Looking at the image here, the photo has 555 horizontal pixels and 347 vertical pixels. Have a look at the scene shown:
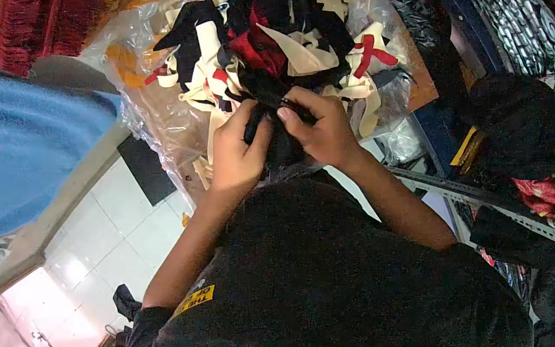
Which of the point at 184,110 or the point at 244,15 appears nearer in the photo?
the point at 244,15

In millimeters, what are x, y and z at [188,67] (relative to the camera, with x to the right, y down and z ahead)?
(-218, -274, 609)

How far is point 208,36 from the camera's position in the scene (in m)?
0.513

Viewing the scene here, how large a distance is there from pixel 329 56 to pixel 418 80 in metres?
0.341

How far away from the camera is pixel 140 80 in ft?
2.048

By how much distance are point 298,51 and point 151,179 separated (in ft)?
4.033

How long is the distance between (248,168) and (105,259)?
1.756m

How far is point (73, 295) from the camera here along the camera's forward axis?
157.8 centimetres

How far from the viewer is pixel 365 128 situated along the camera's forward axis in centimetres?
64.4

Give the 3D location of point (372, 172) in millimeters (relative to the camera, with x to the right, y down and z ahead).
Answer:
(137, -4, 365)

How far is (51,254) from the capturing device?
148.4 centimetres

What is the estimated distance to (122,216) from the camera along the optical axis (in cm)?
143.4

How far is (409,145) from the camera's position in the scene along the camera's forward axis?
49.48 inches

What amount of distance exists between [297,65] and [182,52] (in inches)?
11.75

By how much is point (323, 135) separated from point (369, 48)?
395 millimetres

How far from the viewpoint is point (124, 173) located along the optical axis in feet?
4.595

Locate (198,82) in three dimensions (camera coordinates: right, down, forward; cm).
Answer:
(-19.0, -23.0, 61.5)

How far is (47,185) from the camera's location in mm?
712

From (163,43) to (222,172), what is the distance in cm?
43.7
